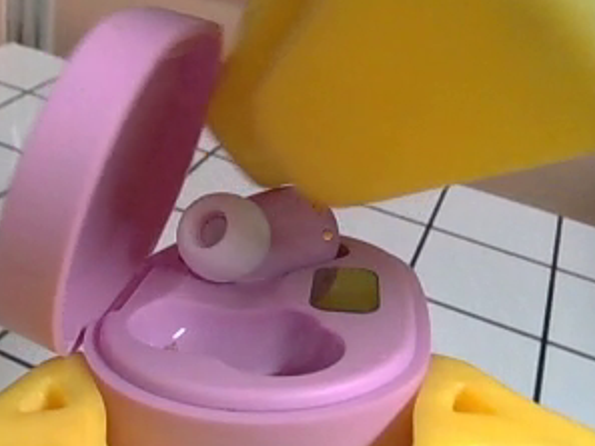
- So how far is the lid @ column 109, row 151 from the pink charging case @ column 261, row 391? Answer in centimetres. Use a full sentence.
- The segment joining the lid @ column 109, row 151 and the pink charging case @ column 261, row 391 has a length of 3cm.
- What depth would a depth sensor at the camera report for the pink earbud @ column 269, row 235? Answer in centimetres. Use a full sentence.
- From the viewpoint of this photo, the pink earbud @ column 269, row 235 is 10cm away.
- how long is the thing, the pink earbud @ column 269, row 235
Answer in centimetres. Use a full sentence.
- From one end to the other, the pink earbud @ column 269, row 235 is roughly 2cm.
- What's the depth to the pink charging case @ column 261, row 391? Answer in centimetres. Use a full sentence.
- The distance from the camera to the pink charging case @ column 261, row 391 is 7cm.
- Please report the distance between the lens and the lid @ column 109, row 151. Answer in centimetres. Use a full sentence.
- The camera is separated from the lid @ column 109, row 151 by 8cm.
